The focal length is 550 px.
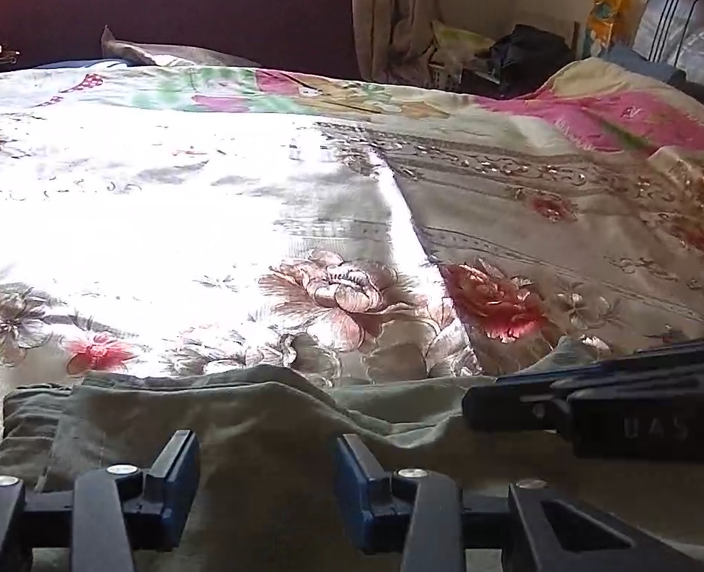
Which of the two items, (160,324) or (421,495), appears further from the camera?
(160,324)

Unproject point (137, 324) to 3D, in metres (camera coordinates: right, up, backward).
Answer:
(-0.121, -0.022, -0.293)

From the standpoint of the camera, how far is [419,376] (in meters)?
0.317

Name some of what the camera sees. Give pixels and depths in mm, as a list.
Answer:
- maroon sofa (152, 14): 1805 mm
- floral bedspread (152, 219): 420 mm

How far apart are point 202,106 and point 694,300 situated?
74.5 cm

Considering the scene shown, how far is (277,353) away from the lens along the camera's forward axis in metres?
0.303

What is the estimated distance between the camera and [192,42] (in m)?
1.889

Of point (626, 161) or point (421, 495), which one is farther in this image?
point (626, 161)

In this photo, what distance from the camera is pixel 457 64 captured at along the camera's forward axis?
197.8 centimetres

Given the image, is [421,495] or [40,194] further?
[40,194]

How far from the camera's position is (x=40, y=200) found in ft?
1.336

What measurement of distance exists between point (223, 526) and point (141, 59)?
1842mm

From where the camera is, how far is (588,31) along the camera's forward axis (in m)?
1.670

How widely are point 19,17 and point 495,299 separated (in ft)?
6.897

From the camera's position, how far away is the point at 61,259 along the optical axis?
334mm

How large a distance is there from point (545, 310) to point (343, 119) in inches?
19.92

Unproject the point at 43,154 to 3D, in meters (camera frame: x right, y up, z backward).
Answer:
(-0.320, 0.145, -0.502)

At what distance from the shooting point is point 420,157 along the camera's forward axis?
0.696 m
